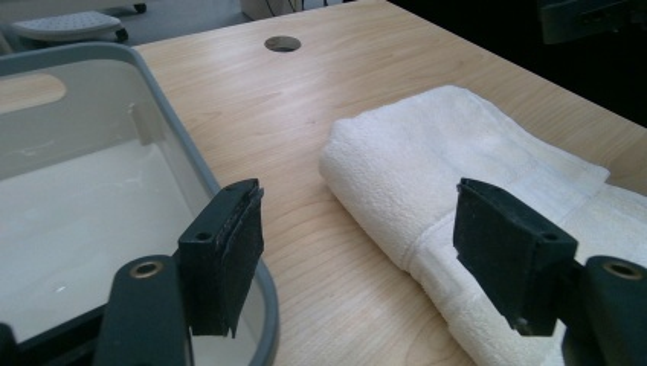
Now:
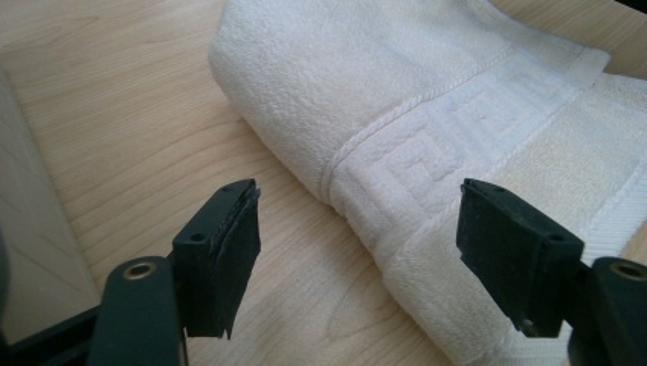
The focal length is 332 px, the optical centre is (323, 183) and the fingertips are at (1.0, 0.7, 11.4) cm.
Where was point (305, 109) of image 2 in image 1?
[397, 205]
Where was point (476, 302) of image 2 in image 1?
[517, 346]
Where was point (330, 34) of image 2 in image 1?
[411, 153]
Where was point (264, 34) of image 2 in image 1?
[366, 150]
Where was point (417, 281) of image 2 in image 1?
[477, 328]
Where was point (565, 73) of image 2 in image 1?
[575, 183]
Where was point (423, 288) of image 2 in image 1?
[481, 333]
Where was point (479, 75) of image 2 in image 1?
[512, 183]
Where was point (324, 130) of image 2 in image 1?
[410, 221]
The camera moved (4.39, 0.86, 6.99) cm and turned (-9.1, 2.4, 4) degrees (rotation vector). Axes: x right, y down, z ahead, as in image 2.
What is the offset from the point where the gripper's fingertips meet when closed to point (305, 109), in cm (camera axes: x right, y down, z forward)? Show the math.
Same point in image 1: (397, 205)
Lens distortion: small
With the camera's turn undone = (397, 205) rotated by (9.1, -2.4, -4) degrees = (382, 148)
Disparity in x = 382 - 305 = 77 px
Pixels from centre = 382 - 323 = 59 px
Depth = (focal length * move right - pixels from centre * move ahead) / disparity = (332 * 4.39 - 59 * 6.99) / 77 = (1457.48 - 412.41) / 77 = 1045.07 / 77 = 13.6 cm
Right of the camera = (x - centre x) * depth / focal length = (305 - 323) * 13.6 / 332 = -0.7 cm
Down from the camera = (y - centre y) * depth / focal length = (109 - 183) * 13.6 / 332 = -3.0 cm
Offset = (right, down, depth) - fingertips = (-0.7, -3.0, 13.6) - (1.0, 0.7, 11.4) = (-1.7, -3.7, 2.2) cm
Is that point where the fingertips would close? no
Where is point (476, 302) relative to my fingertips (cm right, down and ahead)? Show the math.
Same point in image 1: (517, 346)
Lens distortion: small
With the camera's turn undone = (517, 346) rotated by (9.1, -2.4, -4) degrees = (497, 270)
Disparity in y = 270 - 302 = -32 px
Pixels from centre = 270 - 183 = 87 px
Depth = (focal length * move down - pixels from centre * move ahead) / disparity = (332 * 0.86 - 87 * 6.99) / (-32) = (285.52 - 608.13) / (-32) = -322.61 / (-32) = 10.1 cm
Right of the camera = (x - centre x) * depth / focal length = (476 - 323) * 10.1 / 332 = 4.7 cm
Down from the camera = (y - centre y) * depth / focal length = (302 - 183) * 10.1 / 332 = 3.6 cm
Offset = (right, down, depth) - fingertips = (4.7, 3.6, 10.1) - (1.0, 0.7, 11.4) = (3.7, 2.9, -1.3) cm
Is that point where the fingertips would close? no
